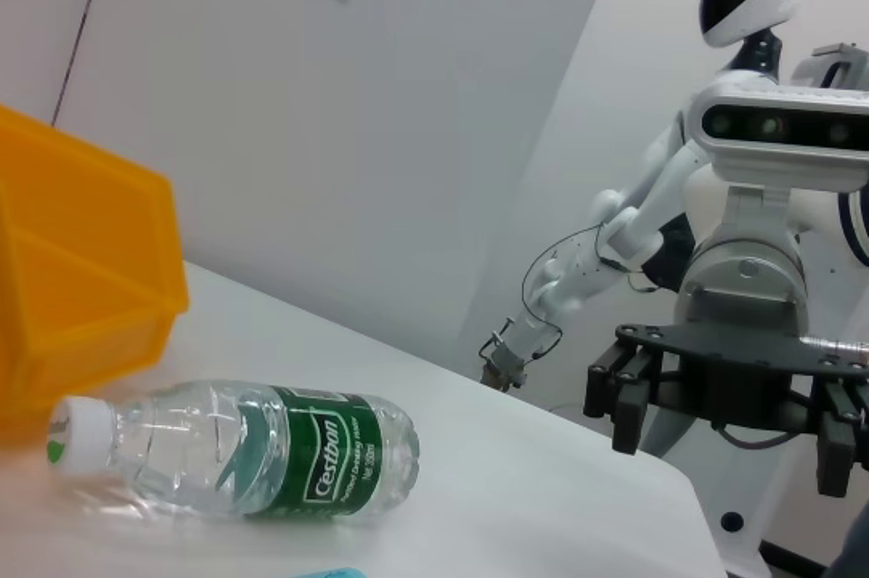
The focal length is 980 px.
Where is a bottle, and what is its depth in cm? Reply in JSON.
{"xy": [206, 445], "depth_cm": 43.2}
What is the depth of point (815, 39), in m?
2.25
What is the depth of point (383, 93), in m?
0.84
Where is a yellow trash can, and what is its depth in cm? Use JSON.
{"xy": [53, 291], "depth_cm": 54.8}
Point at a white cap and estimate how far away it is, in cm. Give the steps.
Location: (82, 427)
Edge pixels: (81, 397), (81, 474)
Size in pixels = 474 - 397 = 77 px
True size: about 3.2 cm
Distance = focal length * true size / size in pixels = 980 * 3.2 / 77 = 40.7 cm
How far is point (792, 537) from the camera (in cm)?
254.9
